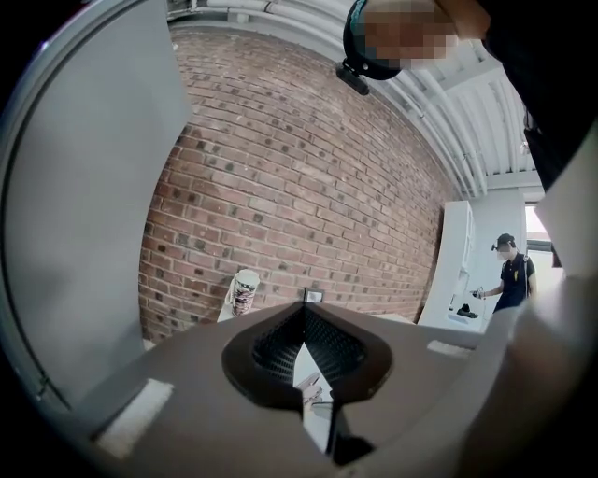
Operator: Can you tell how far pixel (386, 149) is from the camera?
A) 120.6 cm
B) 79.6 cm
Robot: B)
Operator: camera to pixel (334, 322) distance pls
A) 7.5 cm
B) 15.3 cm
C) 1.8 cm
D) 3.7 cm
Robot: A)
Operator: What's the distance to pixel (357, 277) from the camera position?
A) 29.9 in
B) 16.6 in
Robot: A)
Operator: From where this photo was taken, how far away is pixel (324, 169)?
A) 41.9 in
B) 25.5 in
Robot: B)
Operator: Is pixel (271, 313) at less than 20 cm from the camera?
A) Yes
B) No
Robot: A)
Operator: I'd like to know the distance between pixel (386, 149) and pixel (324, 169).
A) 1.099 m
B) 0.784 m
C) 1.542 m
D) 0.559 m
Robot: D)
